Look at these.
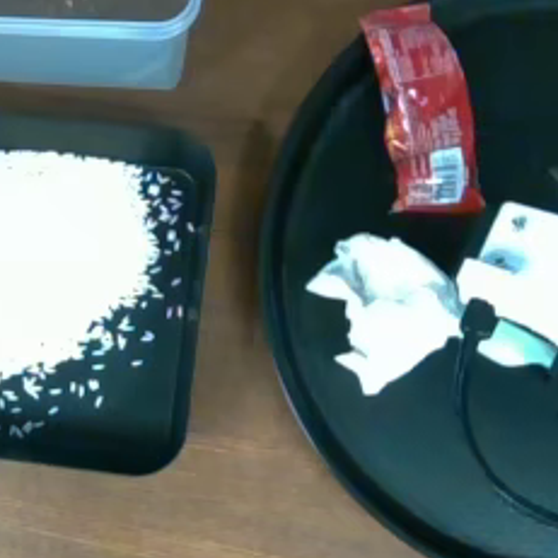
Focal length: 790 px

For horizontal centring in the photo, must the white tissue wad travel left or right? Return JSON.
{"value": "left"}
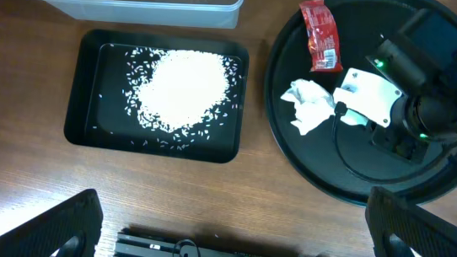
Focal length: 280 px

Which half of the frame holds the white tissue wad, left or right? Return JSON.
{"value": "right"}
